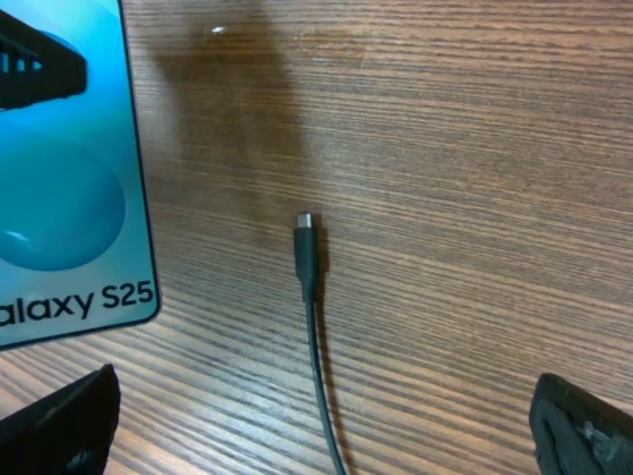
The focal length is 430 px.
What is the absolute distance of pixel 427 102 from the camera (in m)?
0.176

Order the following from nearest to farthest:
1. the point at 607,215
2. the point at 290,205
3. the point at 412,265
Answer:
1. the point at 607,215
2. the point at 412,265
3. the point at 290,205

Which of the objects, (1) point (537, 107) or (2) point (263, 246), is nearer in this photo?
(1) point (537, 107)

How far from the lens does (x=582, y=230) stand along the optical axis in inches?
6.15

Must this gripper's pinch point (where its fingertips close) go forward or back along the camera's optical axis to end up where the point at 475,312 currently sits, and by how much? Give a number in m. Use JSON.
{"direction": "forward", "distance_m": 0.078}

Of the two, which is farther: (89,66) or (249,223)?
(249,223)

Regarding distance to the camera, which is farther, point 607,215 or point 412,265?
point 412,265

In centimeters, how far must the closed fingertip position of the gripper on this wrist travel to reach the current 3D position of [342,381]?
10.9

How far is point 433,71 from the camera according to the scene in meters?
0.175

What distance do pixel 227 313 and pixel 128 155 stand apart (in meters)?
0.092

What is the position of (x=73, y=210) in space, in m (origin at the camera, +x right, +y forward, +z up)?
(-0.092, 0.162, 0.010)

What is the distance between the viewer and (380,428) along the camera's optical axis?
0.193 meters

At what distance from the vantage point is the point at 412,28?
0.581 ft

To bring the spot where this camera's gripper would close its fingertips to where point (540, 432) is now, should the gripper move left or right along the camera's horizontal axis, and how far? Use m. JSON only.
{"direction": "right", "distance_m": 0.046}

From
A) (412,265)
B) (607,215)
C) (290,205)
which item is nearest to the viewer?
(607,215)

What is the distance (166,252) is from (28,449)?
17.4 cm

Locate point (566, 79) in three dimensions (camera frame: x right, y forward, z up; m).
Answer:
(0.093, 0.156, 0.059)

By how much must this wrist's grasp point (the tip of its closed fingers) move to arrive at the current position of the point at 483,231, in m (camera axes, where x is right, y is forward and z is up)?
(0.065, 0.075, 0.037)

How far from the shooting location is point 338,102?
0.630 feet

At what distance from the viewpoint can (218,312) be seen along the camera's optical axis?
0.225 m

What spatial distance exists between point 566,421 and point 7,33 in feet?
0.664

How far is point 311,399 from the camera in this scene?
20.6 cm

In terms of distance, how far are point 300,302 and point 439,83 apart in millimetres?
115

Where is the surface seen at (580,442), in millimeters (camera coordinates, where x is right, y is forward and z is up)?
(48, 76, -37)

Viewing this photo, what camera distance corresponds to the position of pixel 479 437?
0.175m

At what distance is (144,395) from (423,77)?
0.227 metres

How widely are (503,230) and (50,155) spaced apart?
175 millimetres
